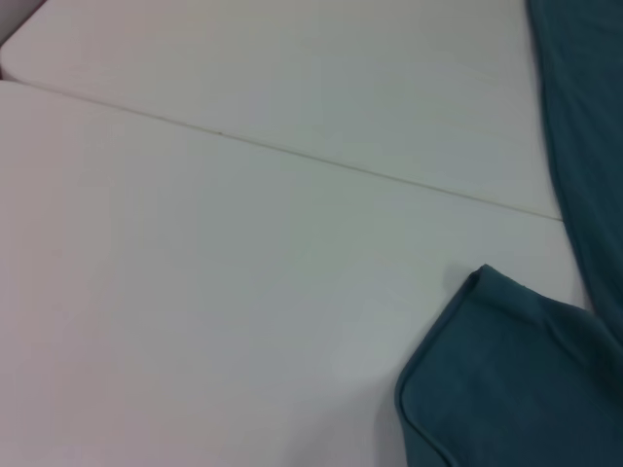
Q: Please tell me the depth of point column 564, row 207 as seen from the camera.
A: Approx. 33.6 cm.
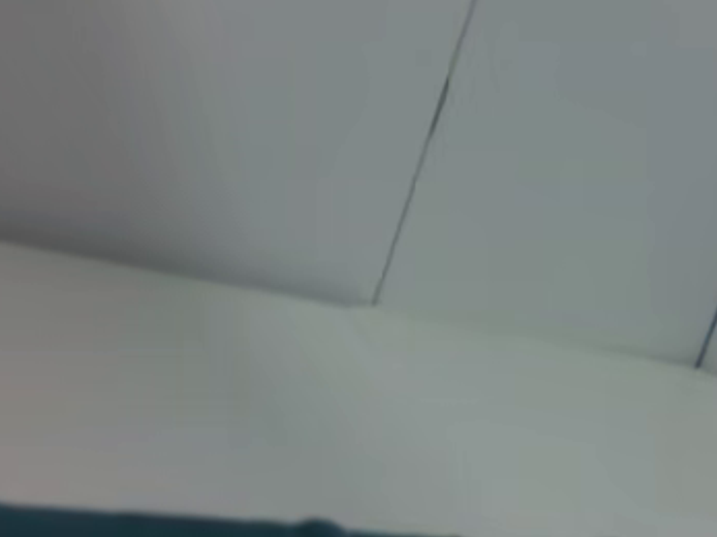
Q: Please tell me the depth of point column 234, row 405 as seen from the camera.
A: Approx. 73.4 cm.
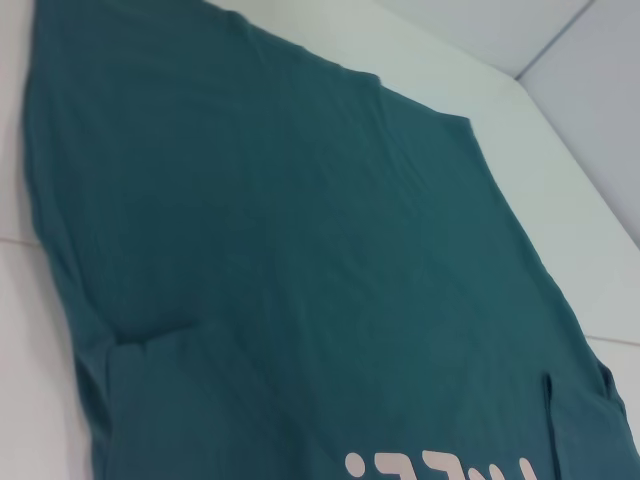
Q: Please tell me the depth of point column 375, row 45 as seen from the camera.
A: Approx. 82.8 cm.
